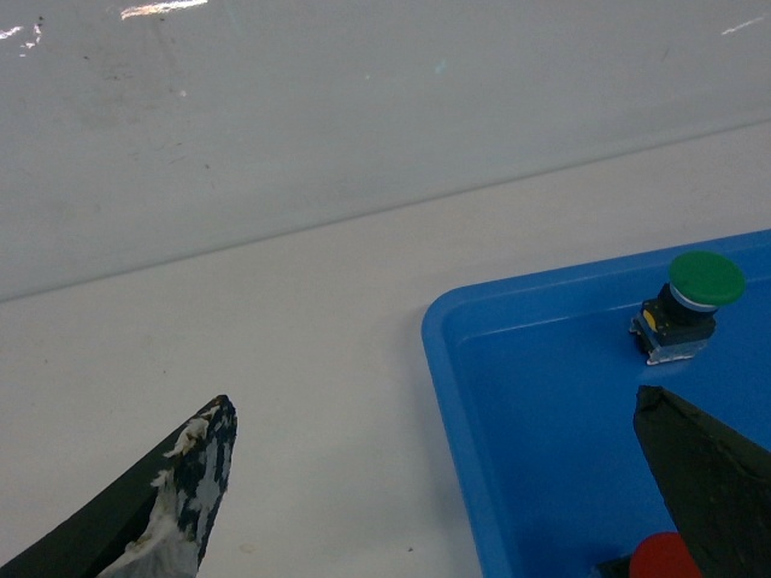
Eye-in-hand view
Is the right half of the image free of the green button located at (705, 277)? No
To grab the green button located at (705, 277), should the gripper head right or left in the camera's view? Right
